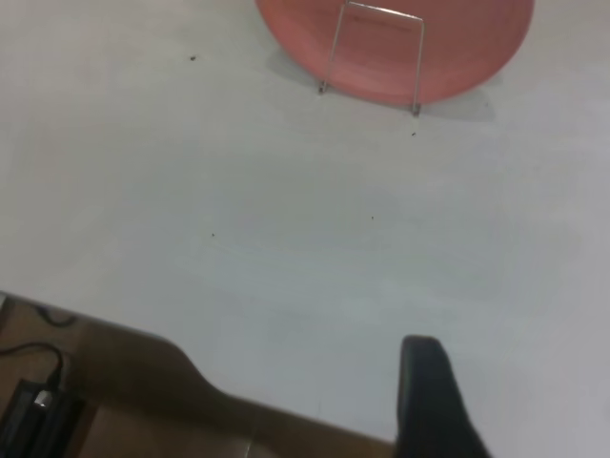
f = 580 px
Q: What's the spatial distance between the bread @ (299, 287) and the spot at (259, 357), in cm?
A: bread not visible
